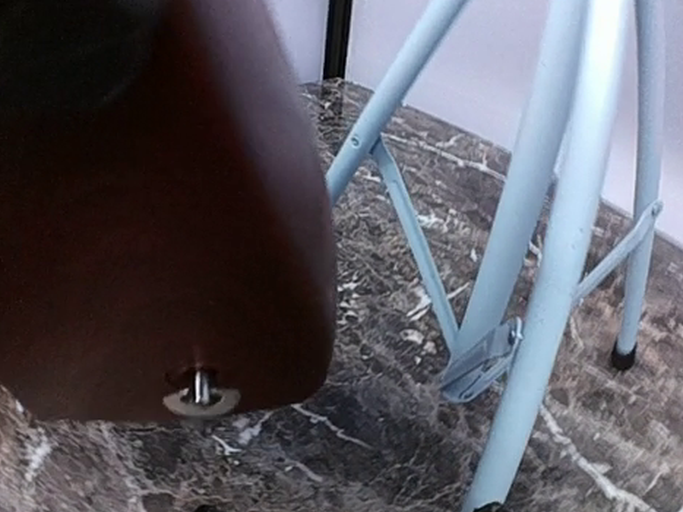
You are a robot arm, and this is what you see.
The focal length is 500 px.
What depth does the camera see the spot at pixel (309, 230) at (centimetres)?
Estimated at 10.0 centimetres.
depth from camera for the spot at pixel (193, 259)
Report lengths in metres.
I'd say 0.088 metres.
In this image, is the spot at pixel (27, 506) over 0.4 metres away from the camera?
no
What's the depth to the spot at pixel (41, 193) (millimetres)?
69 millimetres, roughly.
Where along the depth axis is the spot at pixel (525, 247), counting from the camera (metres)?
It's about 0.213 metres away.
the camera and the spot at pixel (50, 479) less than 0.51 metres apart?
yes
